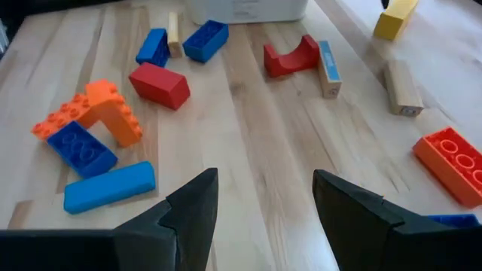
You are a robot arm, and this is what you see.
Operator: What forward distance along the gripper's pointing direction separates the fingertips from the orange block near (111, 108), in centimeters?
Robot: 11.4
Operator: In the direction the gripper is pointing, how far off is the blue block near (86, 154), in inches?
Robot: 4.5
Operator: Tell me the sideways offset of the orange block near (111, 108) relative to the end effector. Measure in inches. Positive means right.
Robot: -5.1
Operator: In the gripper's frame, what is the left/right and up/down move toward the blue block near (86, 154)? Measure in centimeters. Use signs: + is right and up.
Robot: -16.3, -4.1
